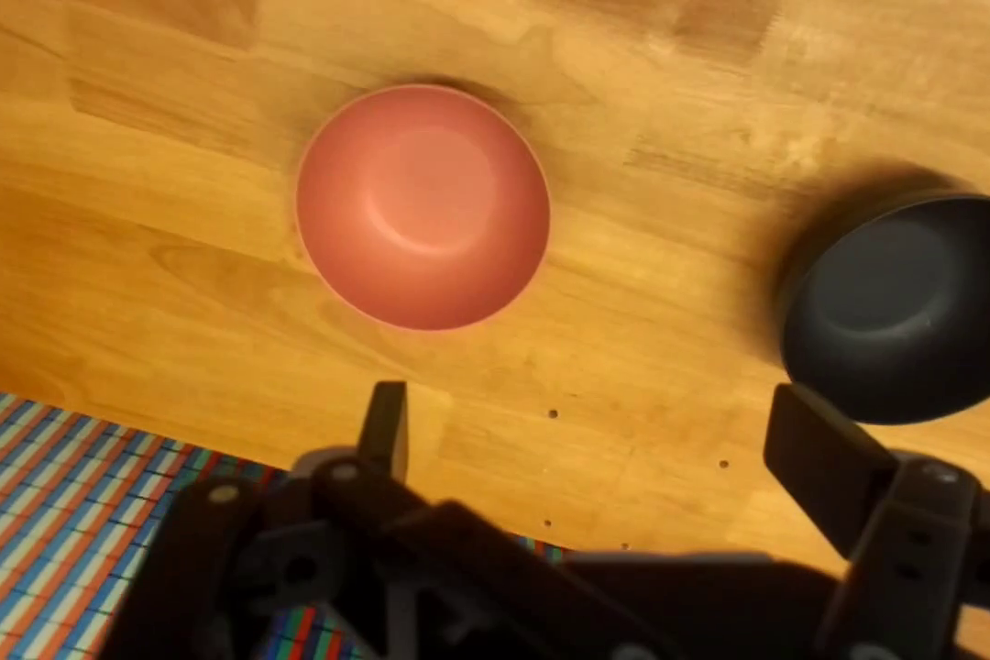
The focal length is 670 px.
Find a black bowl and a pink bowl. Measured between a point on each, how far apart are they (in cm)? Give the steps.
Black bowl: pixel (918, 307), depth ≈ 50.5 cm
Pink bowl: pixel (424, 207), depth ≈ 50.4 cm
Offset across the image ≈ 37.7 cm
Depth offset = 50.5 − 50.4 = 0.1 cm
Distance = √(offset across the image² + depth offset²) = √(37.7² + 0.1²) = 37.7 cm
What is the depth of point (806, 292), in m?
0.50
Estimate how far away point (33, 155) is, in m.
0.52
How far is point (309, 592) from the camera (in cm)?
11.5
